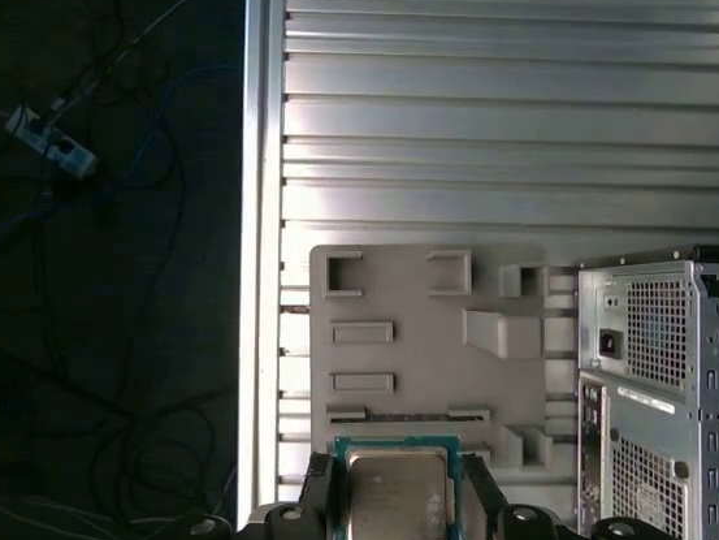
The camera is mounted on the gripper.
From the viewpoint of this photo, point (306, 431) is 18.9 inches away.
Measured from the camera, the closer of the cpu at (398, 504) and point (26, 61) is the cpu at (398, 504).
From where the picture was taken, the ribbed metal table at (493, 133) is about 19.5 inches away.
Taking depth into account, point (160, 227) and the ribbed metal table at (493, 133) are 41.5 inches apart.
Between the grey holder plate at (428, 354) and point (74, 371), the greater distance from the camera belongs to point (74, 371).
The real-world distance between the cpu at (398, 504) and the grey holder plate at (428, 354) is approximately 13.1 inches.
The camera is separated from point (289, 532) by 4.0 inches.
